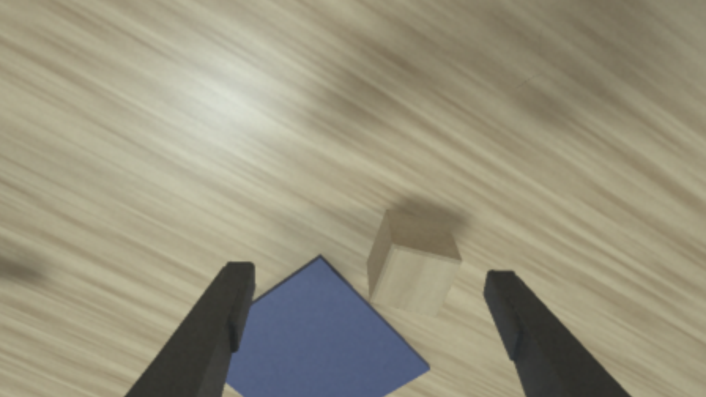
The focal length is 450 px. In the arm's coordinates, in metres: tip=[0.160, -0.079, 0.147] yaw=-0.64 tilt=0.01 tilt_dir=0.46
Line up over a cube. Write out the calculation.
Cube: pixel (412, 263)
Going straight down, the gripper lands at: (360, 169)
Gap right in the image ≈ 0.020 m
Gap up in the image ≈ -0.026 m
Image right, in the arm's axes = (cos(yaw), sin(yaw)) = (cos(-0.64), sin(-0.64)) = (0.802, -0.597)
Image up, in the arm's axes = (-sin(yaw), cos(yaw)) = (0.597, 0.802)
Move = gap right * image right + gap up * image up = 0.020 * (0.802, -0.597) + (-0.026) * (0.597, 0.802) = (0.001, -0.033) m
New position = tip + move = (0.160, -0.079) + (0.001, -0.033) = (0.161, -0.112) m
Length of the move = sqrt(0.001^2 + (-0.033)^2) = 0.033 m
Lined up to begin with (within 0.02 m)? 0.033 >= 0.02, so no
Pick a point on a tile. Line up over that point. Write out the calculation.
Tile: pixel (319, 353)
Going straight down, the gripper lands at: (360, 169)
Gap right in the image ≈ -0.017 m
Gap up in the image ≈ -0.100 m
Image right, in the arm's axes = (cos(yaw), sin(yaw)) = (cos(-0.64), sin(-0.64)) = (0.802, -0.597)
Image up, in the arm's axes = (-sin(yaw), cos(yaw)) = (0.597, 0.802)
Move = gap right * image right + gap up * image up = -0.017 * (0.802, -0.597) + (-0.100) * (0.597, 0.802) = (-0.073, -0.070) m
New position = tip + move = (0.160, -0.079) + (-0.073, -0.070) = (0.087, -0.149) m
Length of the move = sqrt((-0.073)^2 + (-0.070)^2) = 0.101 m
Lined up to begin with (within 0.02 m)? 0.101 >= 0.02, so no
